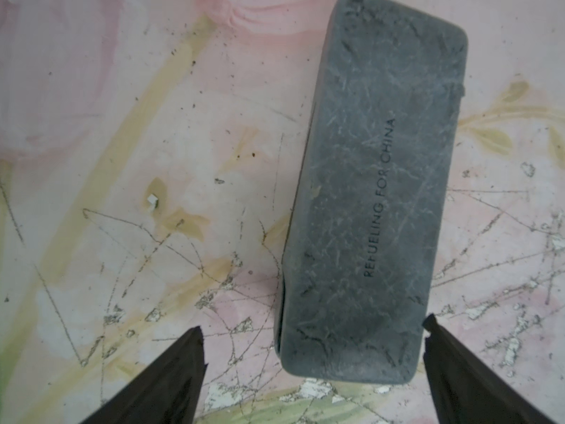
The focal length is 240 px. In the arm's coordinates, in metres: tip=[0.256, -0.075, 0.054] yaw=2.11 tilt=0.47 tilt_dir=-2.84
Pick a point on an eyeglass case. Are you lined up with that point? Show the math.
Eyeglass case: at (370, 205)
Spot straight below the gripper: (313, 330)
Error right in the image ≈ 0.025 m
Error up in the image ≈ 0.050 m
Image right, in the arm's axes = (cos(yaw), sin(yaw)) = (cos(2.11), sin(2.11)) = (-0.513, 0.858)
Image up, in the arm's axes = (-sin(yaw), cos(yaw)) = (-0.858, -0.513)
Move = error right · image right + error up · image up = 0.025 · (-0.513, 0.858) + 0.050 · (-0.858, -0.513) = (-0.056, -0.004) m
Goal = tip + move = (0.256, -0.075) + (-0.056, -0.004) = (0.200, -0.079) m
Distance to move = √((-0.056)² + (-0.004)²) = 0.056 m
Lined up (within 0.02 m)? 0.056 ≥ 0.02, so no
